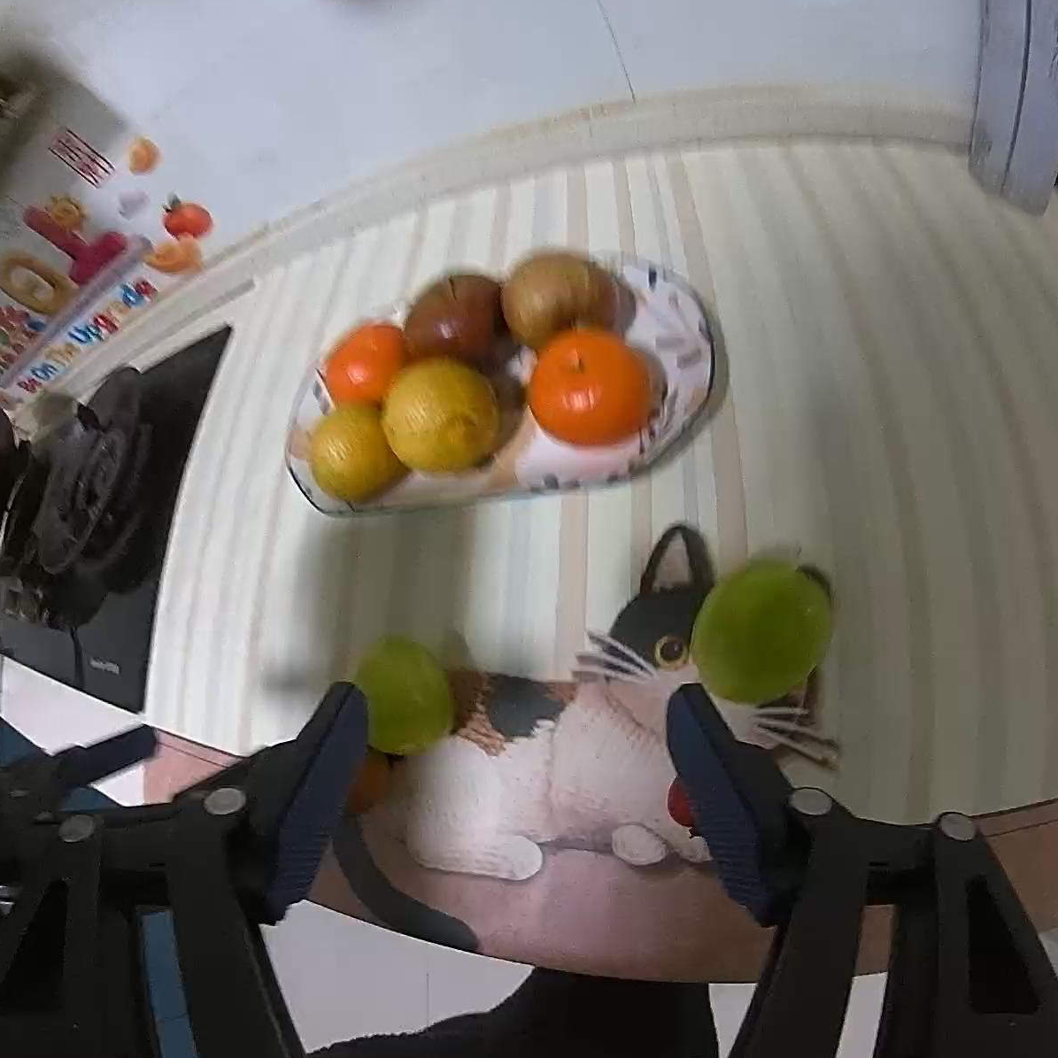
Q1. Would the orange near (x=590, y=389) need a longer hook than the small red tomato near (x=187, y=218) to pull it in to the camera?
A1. no

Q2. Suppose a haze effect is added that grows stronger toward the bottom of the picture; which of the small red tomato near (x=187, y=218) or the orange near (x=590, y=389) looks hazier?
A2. the orange

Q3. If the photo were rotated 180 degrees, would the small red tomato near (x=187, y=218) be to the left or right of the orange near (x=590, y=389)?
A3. right

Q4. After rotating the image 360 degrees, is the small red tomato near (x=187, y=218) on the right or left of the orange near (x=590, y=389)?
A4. left

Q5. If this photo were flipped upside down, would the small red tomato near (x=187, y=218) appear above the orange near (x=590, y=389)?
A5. no

